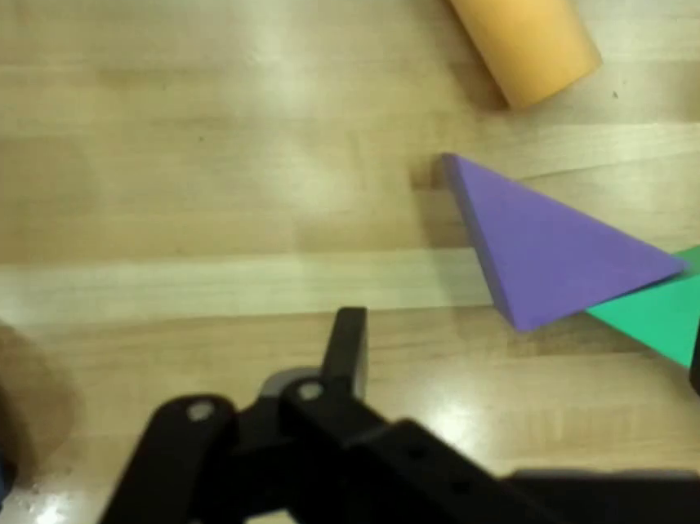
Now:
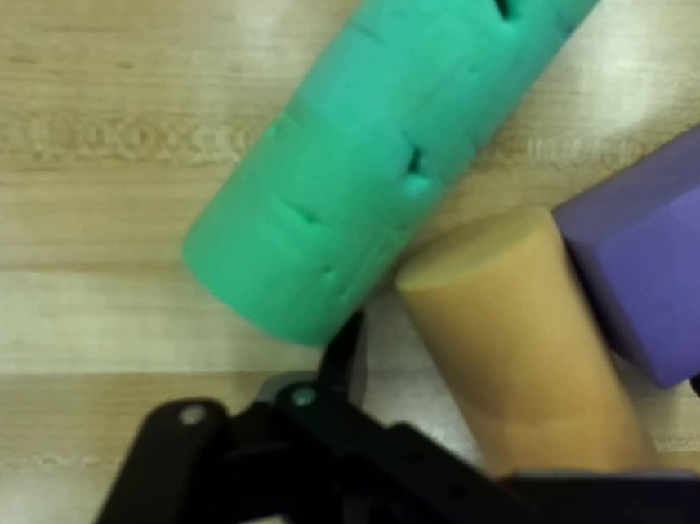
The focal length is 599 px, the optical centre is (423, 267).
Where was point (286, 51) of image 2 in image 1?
out of view
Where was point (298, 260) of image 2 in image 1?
out of view
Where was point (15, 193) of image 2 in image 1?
out of view
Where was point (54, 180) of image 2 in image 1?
out of view
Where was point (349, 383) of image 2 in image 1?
on the gripper
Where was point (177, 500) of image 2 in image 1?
on the gripper
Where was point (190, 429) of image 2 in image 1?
on the gripper
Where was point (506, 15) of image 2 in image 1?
out of view
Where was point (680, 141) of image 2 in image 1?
out of view
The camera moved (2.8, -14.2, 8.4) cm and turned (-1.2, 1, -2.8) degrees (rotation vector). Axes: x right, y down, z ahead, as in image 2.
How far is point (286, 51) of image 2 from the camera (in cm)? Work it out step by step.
Same point in image 1: out of view, so can't triangulate
Depth ≈ 13.8 cm
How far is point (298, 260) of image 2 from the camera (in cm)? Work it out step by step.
Same point in image 1: out of view, so can't triangulate
Depth ≈ 11.1 cm
